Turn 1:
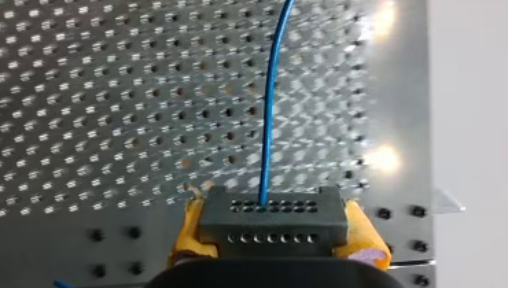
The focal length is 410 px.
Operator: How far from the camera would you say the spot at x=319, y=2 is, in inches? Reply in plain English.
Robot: About 13.6 inches.
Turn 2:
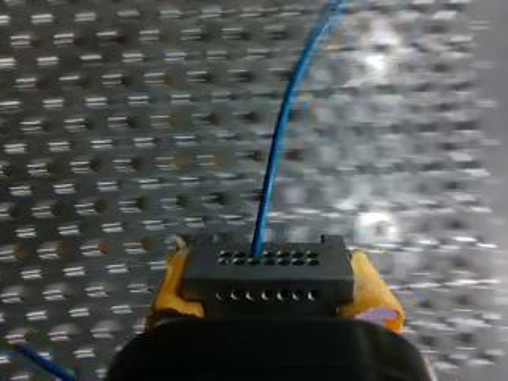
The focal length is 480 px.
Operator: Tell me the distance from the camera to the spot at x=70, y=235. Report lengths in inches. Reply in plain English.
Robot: It's about 9.0 inches away.
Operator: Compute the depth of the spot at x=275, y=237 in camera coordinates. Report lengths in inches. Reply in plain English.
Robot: Looks like 9.3 inches.
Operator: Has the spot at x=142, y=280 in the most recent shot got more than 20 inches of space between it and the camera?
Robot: No.
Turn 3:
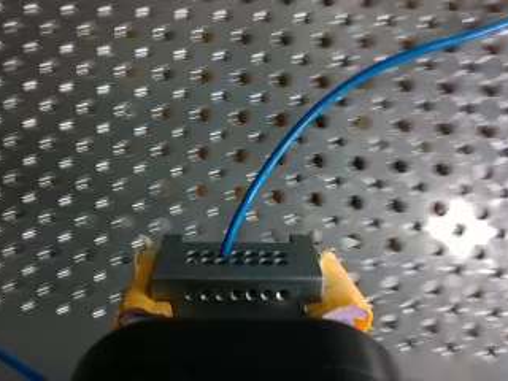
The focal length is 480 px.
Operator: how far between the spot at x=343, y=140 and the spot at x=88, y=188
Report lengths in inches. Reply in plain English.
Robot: My estimate is 5.3 inches.
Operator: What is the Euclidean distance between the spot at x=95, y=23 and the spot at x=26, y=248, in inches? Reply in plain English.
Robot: About 4.9 inches.
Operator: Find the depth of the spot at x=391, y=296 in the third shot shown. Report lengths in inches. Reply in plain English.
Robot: 9.6 inches, roughly.
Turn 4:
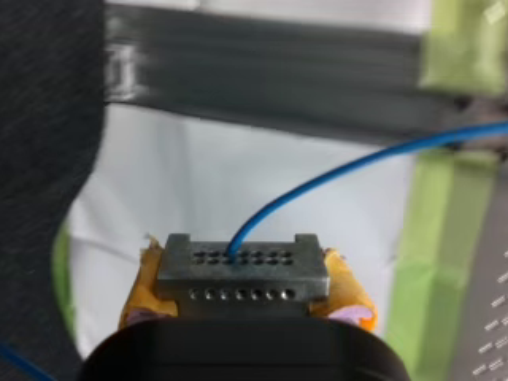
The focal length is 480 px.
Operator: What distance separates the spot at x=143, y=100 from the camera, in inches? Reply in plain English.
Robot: Around 18.3 inches.
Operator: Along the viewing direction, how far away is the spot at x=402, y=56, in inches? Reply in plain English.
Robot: The depth is 13.5 inches.
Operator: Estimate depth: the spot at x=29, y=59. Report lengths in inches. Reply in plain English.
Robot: The spot at x=29, y=59 sits about 16.1 inches away.
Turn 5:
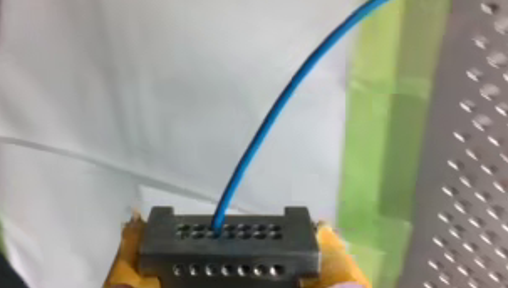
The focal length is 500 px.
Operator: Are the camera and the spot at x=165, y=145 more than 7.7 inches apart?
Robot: Yes.
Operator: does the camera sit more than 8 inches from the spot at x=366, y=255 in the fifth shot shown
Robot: Yes.
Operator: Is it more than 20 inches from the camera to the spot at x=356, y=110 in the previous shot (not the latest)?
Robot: No.
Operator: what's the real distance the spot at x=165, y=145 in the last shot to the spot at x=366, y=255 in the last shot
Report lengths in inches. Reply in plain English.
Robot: Somewhere around 7.3 inches.
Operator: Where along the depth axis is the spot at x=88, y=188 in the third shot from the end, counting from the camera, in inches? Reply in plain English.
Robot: It's roughly 9.9 inches from the lens.
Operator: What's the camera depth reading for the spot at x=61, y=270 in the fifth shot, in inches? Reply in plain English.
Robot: 21.5 inches.
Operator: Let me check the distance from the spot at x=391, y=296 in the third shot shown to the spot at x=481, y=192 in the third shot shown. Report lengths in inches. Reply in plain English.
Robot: They're about 2.6 inches apart.
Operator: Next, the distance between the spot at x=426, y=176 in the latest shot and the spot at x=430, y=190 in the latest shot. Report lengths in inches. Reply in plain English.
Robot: Roughly 0.4 inches.
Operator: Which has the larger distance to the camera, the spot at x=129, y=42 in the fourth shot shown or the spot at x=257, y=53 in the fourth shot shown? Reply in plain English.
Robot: The spot at x=129, y=42 in the fourth shot shown sits farther back.
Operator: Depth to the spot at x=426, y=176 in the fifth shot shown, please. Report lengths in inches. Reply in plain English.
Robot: 13.8 inches from the camera.
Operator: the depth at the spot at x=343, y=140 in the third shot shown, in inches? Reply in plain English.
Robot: I'd say 9.6 inches.
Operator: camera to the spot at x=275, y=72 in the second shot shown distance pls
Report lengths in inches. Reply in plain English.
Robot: 9.3 inches from the camera.
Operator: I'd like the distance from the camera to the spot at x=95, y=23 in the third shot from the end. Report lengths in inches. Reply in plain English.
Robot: Estimated at 9.7 inches.
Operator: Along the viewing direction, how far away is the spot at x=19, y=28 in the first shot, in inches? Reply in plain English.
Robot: Roughly 13.7 inches from the viewpoint.
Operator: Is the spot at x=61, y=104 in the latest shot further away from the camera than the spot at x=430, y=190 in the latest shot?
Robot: Yes.
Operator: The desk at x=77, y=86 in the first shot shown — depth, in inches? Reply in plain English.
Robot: I'd estimate 13.7 inches.
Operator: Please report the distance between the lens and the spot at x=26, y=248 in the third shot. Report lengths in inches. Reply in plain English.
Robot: It's about 10.0 inches away.
